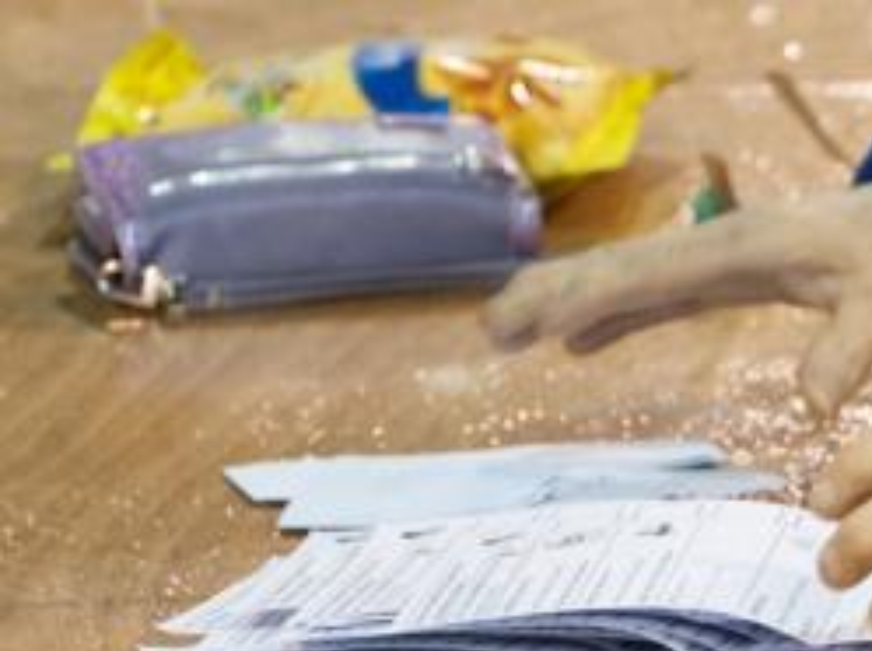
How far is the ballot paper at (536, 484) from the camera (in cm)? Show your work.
Edges: (251, 501), (773, 473)
Physical span: about 20.0 cm
Span in pixels = sqrt((773 - 251)^2 + (501 - 473)^2) = 523 px
Focal length: about 8460 px
Distance = focal length * physical span / span in pixels = 8460 * 20.0 / 523 = 323.5 cm
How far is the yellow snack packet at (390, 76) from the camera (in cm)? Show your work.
Edges: (106, 72), (641, 121)
Physical span: about 22.2 cm
Span in pixels = sqrt((641 - 106)^2 + (121 - 72)^2) = 537 px
Distance = focal length * physical span / span in pixels = 8460 * 22.2 / 537 = 349.7 cm
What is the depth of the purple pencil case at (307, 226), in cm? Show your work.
Edges: (72, 238), (536, 187)
Physical span: about 18.8 cm
Span in pixels = sqrt((536 - 72)^2 + (238 - 187)^2) = 467 px
Distance = focal length * physical span / span in pixels = 8460 * 18.8 / 467 = 340.6 cm
